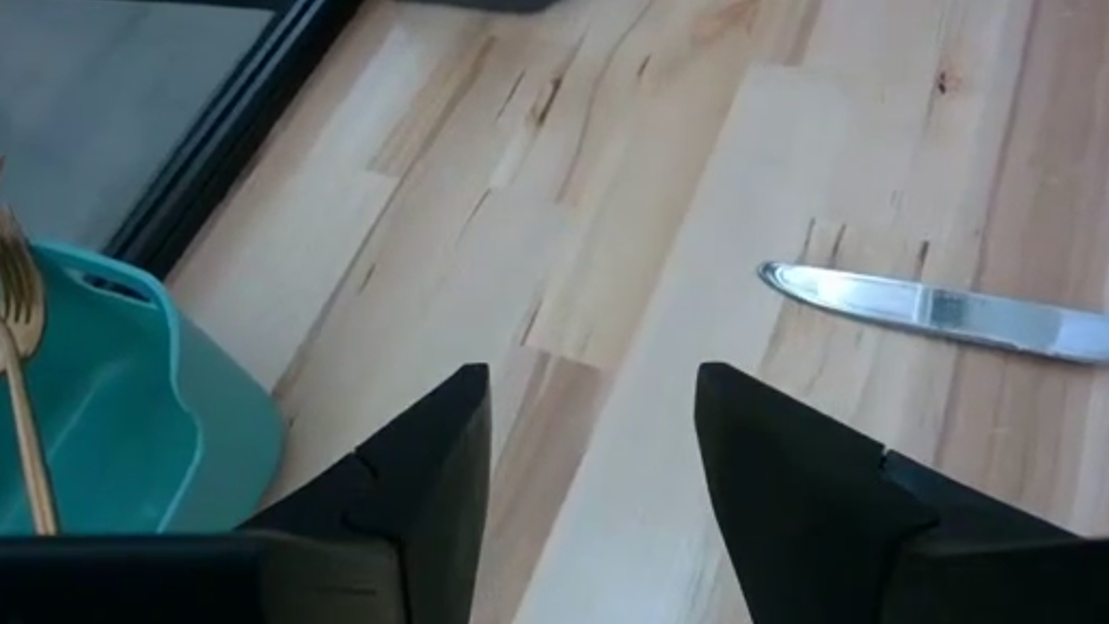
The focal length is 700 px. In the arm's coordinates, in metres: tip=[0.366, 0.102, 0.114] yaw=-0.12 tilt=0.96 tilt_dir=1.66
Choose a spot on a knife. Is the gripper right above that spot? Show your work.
Knife: pixel (956, 318)
Going straight down, the gripper lands at: (680, 553)
Offset right in the image ≈ 0.092 m
Offset up in the image ≈ 0.062 m
Image right, in the arm's axes = (cos(yaw), sin(yaw)) = (cos(-0.12), sin(-0.12)) = (0.993, -0.120)
Image up, in the arm's axes = (-sin(yaw), cos(yaw)) = (0.120, 0.993)
Move = offset right × image right + offset up × image up = 0.092 × (0.993, -0.120) + 0.062 × (0.120, 0.993) = (0.099, 0.051) m
New position = tip + move = (0.366, 0.102) + (0.099, 0.051) = (0.465, 0.153) m
Length of the move = √(0.099² + 0.051²) = 0.111 m
Lined up (within 0.02 m)? 0.111 ≥ 0.02, so no
